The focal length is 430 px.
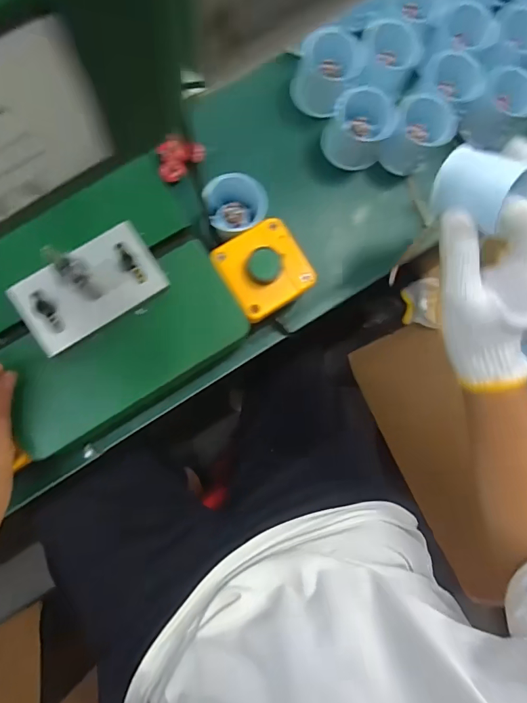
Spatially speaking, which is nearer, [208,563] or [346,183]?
[346,183]

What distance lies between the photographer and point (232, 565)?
1.574 feet

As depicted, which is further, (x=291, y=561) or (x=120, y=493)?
(x=120, y=493)

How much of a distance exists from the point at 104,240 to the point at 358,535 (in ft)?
1.331

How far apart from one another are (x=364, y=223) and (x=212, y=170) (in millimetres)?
162

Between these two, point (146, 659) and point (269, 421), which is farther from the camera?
point (269, 421)

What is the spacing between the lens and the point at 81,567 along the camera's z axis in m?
0.502

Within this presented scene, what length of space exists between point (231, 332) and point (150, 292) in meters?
0.070

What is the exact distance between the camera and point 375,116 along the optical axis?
1.300 feet

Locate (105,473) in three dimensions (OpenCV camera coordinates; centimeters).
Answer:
(-20.0, 15.4, 54.1)

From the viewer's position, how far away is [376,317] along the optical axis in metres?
1.160

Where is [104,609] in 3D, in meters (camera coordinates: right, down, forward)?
(-0.182, 0.297, 0.491)

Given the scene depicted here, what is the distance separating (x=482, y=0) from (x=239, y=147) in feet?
0.946

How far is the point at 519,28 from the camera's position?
41.9 centimetres

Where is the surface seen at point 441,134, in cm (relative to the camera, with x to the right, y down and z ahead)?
(16.7, -20.4, 40.1)

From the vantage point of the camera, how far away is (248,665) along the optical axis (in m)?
0.345

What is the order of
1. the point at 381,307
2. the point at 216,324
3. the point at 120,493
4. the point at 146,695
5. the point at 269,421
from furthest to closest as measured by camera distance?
the point at 381,307 > the point at 269,421 > the point at 120,493 > the point at 146,695 > the point at 216,324

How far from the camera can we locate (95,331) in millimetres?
321

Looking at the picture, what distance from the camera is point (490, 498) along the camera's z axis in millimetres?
405

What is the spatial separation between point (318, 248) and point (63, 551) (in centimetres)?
45.3

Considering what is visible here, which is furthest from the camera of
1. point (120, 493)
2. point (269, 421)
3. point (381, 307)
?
point (381, 307)

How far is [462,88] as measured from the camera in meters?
0.406

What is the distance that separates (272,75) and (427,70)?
5.89 inches
